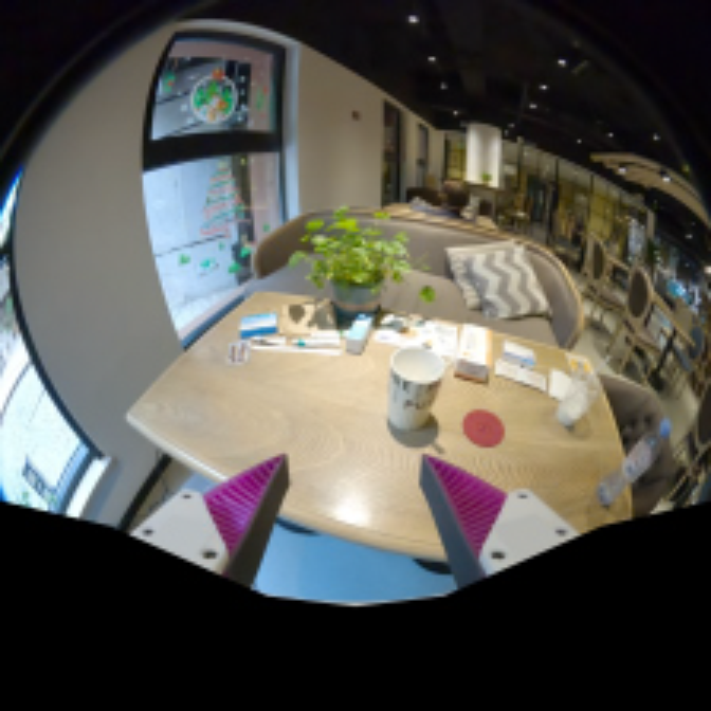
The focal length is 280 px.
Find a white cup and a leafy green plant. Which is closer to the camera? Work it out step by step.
White cup: pixel (420, 363), depth: about 47.8 cm
Leafy green plant: pixel (357, 255), depth: about 64.7 cm
Depths: 47.8 < 64.7
Closer to the camera: white cup
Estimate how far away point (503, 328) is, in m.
1.180
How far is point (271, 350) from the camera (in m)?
0.659
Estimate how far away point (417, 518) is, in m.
0.351
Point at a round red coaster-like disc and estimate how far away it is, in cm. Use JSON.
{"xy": [484, 426], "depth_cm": 48.5}
